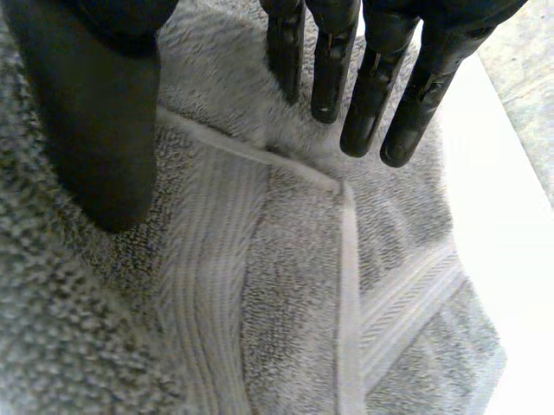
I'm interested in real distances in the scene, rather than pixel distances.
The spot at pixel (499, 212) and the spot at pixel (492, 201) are 0.013 m apart.
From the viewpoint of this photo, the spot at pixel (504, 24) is 0.511 m away.
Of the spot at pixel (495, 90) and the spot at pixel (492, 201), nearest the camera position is the spot at pixel (492, 201).
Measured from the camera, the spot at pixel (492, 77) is 0.525 m away.
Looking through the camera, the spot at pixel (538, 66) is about 0.478 m away.
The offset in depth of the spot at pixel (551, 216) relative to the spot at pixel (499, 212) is 0.070 m.
